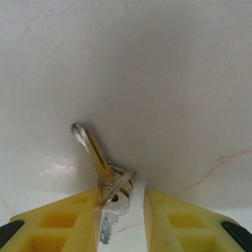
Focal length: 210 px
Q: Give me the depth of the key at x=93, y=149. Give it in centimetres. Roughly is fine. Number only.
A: 9
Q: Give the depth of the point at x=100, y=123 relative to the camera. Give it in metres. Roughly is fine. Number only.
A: 0.08
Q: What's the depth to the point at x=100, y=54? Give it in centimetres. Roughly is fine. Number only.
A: 7
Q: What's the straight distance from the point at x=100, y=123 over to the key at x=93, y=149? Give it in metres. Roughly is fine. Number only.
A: 0.01
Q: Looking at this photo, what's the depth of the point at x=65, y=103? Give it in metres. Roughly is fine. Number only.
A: 0.08
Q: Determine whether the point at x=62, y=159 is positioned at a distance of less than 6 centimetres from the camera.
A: no
